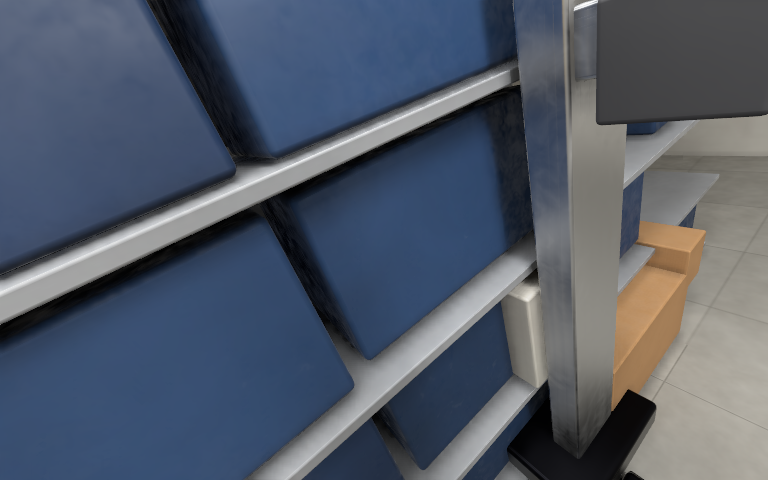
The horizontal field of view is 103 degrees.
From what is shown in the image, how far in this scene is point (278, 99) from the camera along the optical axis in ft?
1.497

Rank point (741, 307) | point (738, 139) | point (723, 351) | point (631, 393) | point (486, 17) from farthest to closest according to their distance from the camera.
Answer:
1. point (738, 139)
2. point (741, 307)
3. point (723, 351)
4. point (631, 393)
5. point (486, 17)

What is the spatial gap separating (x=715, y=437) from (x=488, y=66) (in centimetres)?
167.7

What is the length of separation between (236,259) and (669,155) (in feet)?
14.137

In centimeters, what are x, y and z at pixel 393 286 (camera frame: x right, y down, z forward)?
(2.2, 10.7, 70.8)

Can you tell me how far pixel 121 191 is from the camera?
0.393 metres

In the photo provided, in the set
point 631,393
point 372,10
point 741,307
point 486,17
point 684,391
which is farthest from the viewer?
point 741,307

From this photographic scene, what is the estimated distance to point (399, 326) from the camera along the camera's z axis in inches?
29.48

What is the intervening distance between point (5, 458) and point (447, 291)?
781mm

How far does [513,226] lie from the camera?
0.916m

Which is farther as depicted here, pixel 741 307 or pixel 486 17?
pixel 741 307

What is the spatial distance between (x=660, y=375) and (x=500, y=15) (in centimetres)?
174.9

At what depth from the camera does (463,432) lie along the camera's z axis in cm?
101.5

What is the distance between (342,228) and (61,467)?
20.22 inches

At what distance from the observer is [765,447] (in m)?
1.153

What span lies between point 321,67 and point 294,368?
521 millimetres

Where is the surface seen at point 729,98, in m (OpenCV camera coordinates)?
(0.448, -0.183, 0.400)

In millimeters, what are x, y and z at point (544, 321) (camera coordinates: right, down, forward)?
(478, 242, 918)

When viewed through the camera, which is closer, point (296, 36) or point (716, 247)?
point (296, 36)

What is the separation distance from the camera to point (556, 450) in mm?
1190

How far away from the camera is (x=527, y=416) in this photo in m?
1.293

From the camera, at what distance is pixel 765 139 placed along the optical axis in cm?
264.9

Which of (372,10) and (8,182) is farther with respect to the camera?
(372,10)
